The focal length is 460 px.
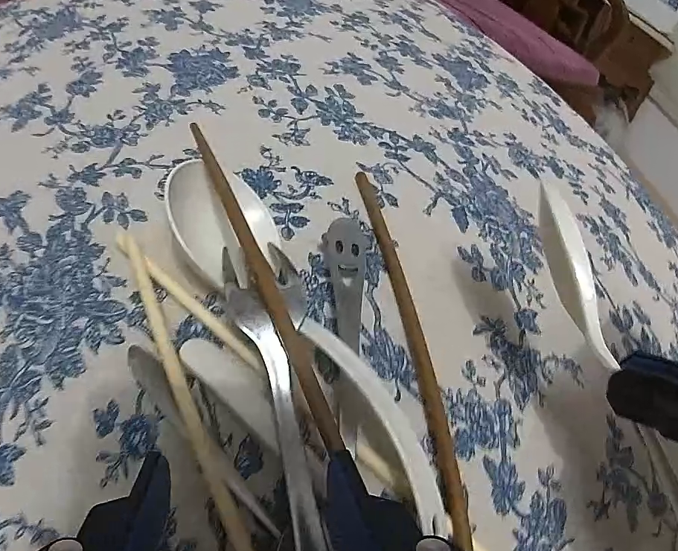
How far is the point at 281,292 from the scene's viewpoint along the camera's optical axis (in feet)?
0.502

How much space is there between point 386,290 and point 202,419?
95mm

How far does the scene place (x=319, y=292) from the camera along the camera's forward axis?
187 millimetres

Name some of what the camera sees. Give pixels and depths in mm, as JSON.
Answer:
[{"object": "steel spoon", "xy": [296, 497], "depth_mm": 125}]

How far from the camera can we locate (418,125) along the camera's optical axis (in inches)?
11.47

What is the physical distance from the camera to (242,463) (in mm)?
138

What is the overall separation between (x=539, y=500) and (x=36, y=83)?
37.1 cm

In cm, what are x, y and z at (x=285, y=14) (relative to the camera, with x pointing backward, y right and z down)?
(-37.6, -3.7, -24.4)

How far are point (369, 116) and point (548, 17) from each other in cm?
118.0

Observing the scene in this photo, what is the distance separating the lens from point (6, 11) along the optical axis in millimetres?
328

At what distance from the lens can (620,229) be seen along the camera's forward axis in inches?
11.73

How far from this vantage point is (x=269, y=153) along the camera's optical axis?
9.24 inches

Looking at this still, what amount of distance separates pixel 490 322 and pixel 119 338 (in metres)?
0.158

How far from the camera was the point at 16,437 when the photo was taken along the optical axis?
119mm

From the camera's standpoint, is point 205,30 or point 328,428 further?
point 205,30

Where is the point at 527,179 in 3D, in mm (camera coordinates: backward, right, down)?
(-291, 130, -68)

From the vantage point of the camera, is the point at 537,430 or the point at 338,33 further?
the point at 338,33

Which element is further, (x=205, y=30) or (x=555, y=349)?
(x=205, y=30)
